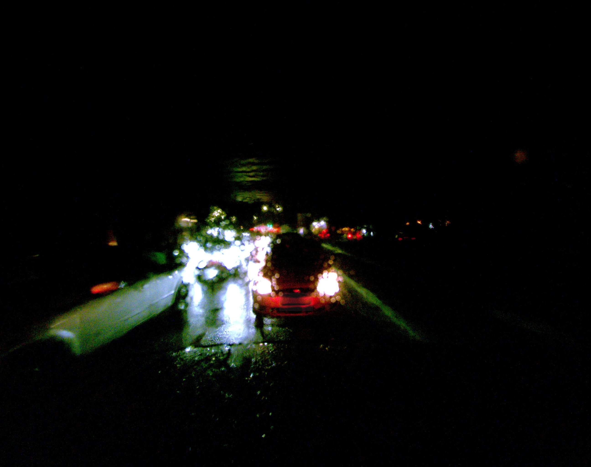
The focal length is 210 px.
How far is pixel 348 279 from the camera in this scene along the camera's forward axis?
6.79m

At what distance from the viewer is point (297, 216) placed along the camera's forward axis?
137 ft

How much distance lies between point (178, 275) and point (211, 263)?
3909 mm

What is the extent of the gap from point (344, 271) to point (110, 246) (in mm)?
7486

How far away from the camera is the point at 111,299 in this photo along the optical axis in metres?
2.52

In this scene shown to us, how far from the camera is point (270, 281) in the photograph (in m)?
3.80

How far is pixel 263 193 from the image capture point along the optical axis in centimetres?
1738

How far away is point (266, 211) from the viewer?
79710 mm

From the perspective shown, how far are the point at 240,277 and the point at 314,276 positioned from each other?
513 centimetres

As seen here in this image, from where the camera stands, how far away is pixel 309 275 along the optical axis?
162 inches

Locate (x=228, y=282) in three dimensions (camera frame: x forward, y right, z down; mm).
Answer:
(7779, -2570, 1746)

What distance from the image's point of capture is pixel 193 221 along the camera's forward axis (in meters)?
24.7

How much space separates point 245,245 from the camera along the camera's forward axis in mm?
11265

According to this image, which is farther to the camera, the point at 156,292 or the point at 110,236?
the point at 110,236

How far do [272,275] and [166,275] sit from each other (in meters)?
2.01

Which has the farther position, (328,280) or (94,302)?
(328,280)

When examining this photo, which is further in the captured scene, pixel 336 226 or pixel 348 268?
pixel 336 226

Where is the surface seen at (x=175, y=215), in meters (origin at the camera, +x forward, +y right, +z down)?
(21.19, -12.33, -2.05)

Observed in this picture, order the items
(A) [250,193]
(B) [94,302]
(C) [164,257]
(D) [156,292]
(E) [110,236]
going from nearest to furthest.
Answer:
(B) [94,302], (D) [156,292], (C) [164,257], (E) [110,236], (A) [250,193]

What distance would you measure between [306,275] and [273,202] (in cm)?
1942

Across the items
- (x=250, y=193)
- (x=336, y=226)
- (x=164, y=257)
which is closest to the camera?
(x=164, y=257)

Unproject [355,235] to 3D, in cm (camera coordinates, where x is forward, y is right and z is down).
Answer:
(3040, 861, 1)

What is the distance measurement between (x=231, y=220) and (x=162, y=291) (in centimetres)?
7497
